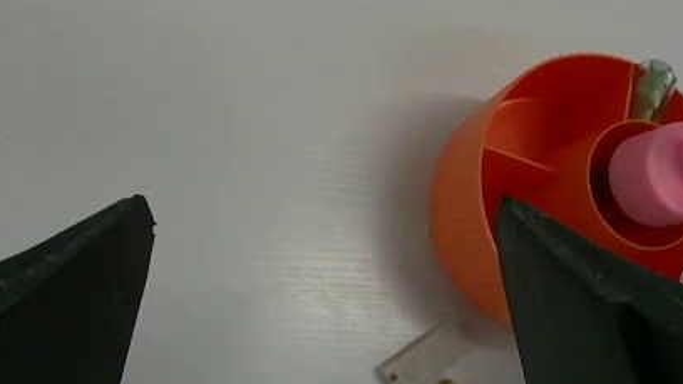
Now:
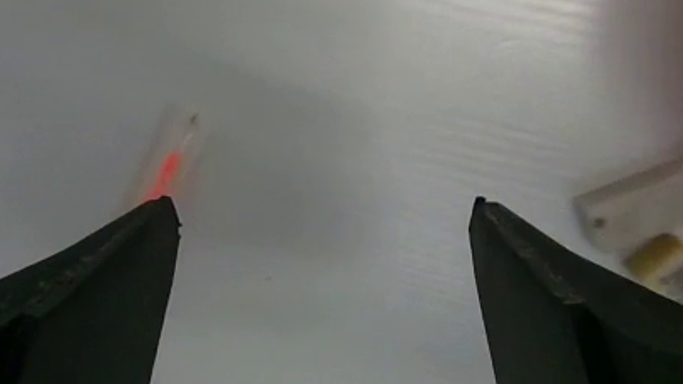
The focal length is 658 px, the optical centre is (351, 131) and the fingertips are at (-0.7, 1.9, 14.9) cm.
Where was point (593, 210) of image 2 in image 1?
[387, 369]
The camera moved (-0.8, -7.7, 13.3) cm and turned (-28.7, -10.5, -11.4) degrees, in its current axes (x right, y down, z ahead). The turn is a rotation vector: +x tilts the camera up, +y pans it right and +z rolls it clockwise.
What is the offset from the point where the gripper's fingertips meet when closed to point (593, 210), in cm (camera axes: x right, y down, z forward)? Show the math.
In image 1: (387, 369)
Lens distortion: small
With the camera's turn undone = (387, 369) rotated by (28.7, 10.5, 11.4) degrees = (493, 46)
Disparity in y = 46 - 210 = -164 px
Pixels from centre = 46 - 131 = -85 px
Depth = (focal length * move down - pixels from centre * move ahead) / disparity = (658 * (-7.7) - (-85) * 13.3) / (-164) = (-5066.6 - (-1130.5)) / (-164) = -3936.1 / (-164) = 24.0 cm
Right of the camera = (x - centre x) * depth / focal length = (593 - 351) * 24.0 / 658 = 8.8 cm
Down from the camera = (y - centre y) * depth / focal length = (210 - 131) * 24.0 / 658 = 2.9 cm
Offset = (right, down, depth) - fingertips = (8.8, 2.9, 24.0) - (-0.7, 1.9, 14.9) = (9.5, 1.0, 9.1) cm
Between the fingers? no
